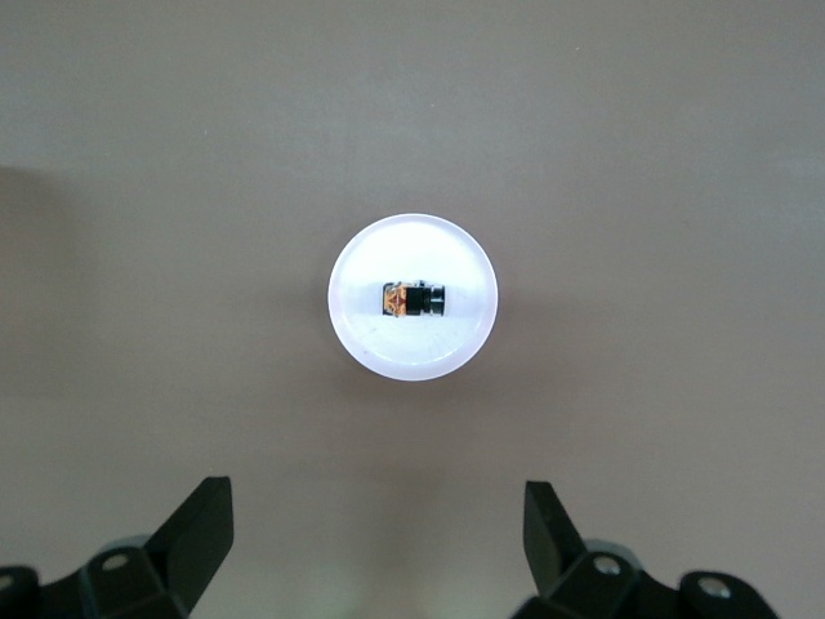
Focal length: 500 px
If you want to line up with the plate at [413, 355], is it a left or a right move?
right
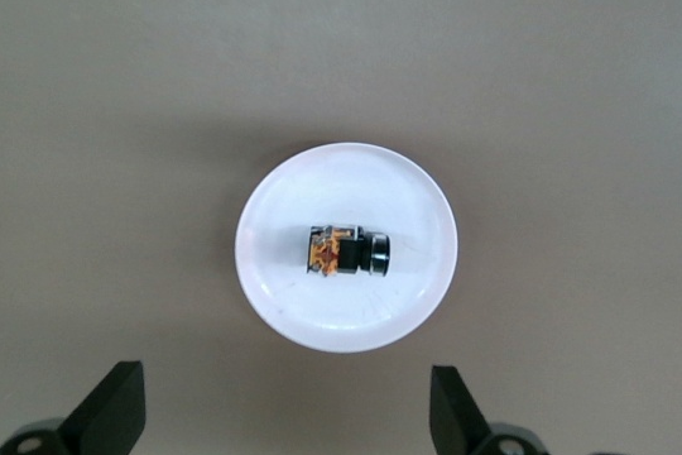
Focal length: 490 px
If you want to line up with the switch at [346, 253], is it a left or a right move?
right
